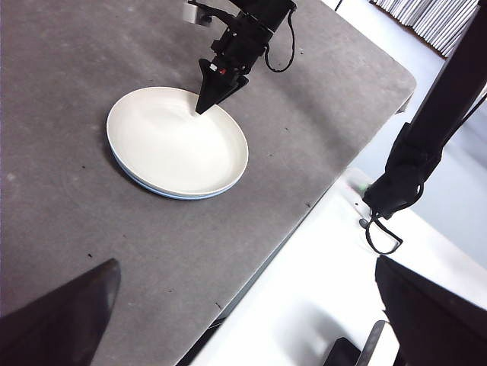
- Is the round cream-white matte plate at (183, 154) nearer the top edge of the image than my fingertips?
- Yes.
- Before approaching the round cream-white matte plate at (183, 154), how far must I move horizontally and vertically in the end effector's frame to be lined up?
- The gripper should go 9.9 cm to the left and 6.9 cm down.
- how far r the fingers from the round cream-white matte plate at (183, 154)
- 41.3 cm away.
